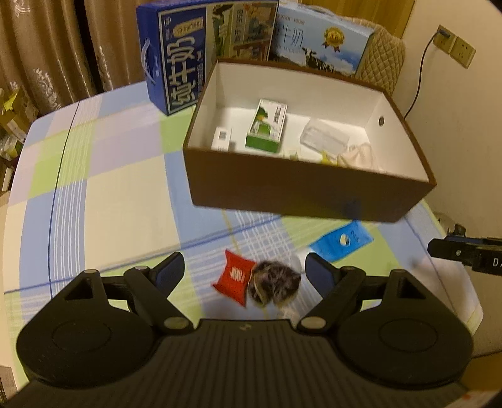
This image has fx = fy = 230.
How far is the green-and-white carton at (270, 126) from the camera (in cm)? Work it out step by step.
Real size ≈ 5.3 cm
Opposite edges: (252, 122), (282, 129)
Size in the image = √((282 - 252)² + (129 - 122)²) = 31 px
Distance from the camera = focal length × real size / size in the image = 230 × 5.3 / 31 = 39.3 cm
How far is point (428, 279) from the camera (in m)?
0.287
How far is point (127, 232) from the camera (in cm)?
29.9
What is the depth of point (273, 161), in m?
0.240
